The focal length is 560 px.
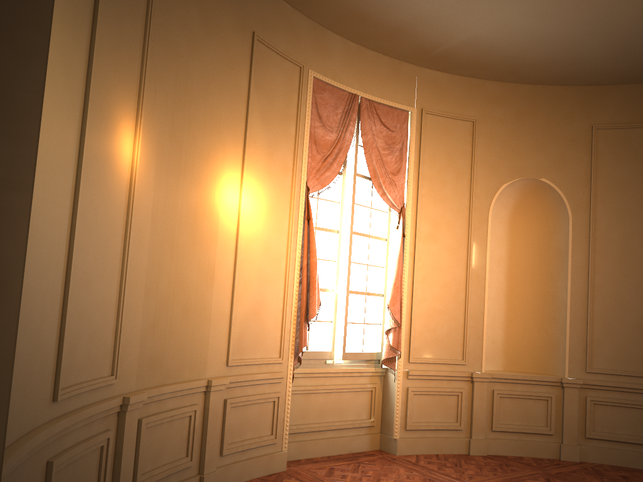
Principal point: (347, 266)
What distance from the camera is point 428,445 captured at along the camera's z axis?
598cm

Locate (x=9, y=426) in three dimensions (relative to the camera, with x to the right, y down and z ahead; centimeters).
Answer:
(-124, 59, 205)

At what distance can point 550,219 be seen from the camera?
21.9 feet

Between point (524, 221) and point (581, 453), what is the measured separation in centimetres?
273

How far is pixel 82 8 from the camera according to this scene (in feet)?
8.31

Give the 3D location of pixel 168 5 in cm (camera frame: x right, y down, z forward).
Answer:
(-117, -171, 365)

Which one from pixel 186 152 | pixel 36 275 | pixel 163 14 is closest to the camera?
pixel 36 275

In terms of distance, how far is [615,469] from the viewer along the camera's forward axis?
230 inches

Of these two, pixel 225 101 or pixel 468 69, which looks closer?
pixel 225 101

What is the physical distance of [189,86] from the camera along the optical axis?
396 centimetres

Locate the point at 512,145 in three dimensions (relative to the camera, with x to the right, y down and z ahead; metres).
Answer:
(1.92, -1.41, 6.46)

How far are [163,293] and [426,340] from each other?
320cm

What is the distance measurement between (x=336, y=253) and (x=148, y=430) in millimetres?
2764

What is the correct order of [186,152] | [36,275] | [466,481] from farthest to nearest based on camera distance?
[466,481], [186,152], [36,275]

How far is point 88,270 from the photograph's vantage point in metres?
2.84

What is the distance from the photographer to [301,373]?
5.50 m

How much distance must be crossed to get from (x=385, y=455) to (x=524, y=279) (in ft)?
8.87

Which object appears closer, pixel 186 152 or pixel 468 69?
pixel 186 152

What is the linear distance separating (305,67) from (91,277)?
10.7 feet

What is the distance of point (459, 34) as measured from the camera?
5496mm

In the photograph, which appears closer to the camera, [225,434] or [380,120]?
[225,434]

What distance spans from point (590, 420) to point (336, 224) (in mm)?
3511

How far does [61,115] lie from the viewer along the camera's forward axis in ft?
7.75
